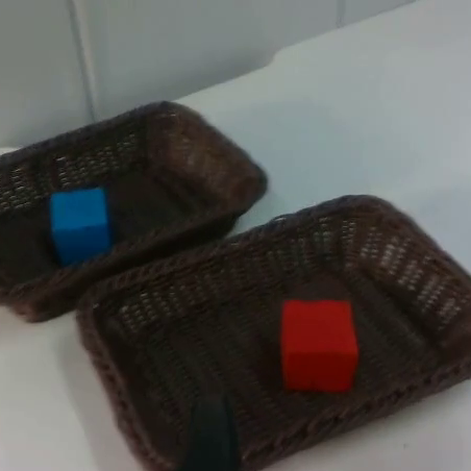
Looking at this photo, what's the depth of the red cube at [318, 345] in cm? No need to be exact. 46 cm
I need the width of the red cube at [318, 345]. Report lengths in cm. No need to be exact. 5 cm
What's the range from the camera to the blue cube at [79, 221] in cm? No need to be exact. 57 cm
